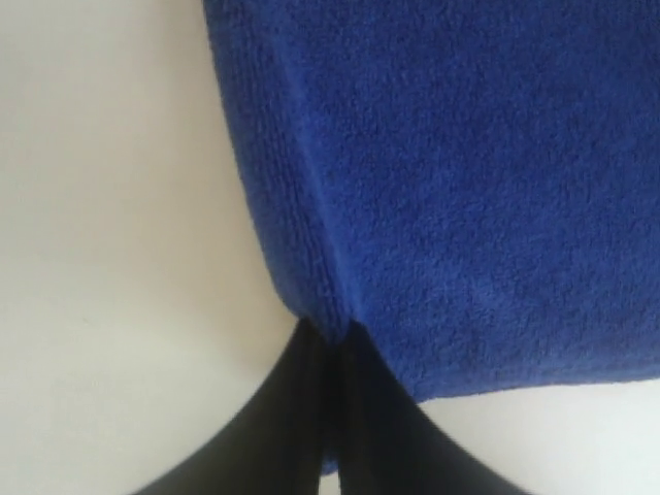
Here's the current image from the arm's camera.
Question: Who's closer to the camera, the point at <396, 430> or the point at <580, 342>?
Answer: the point at <396, 430>

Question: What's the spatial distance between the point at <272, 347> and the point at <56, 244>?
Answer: ~6.4 centimeters

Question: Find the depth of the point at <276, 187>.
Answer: ~12.2 centimeters

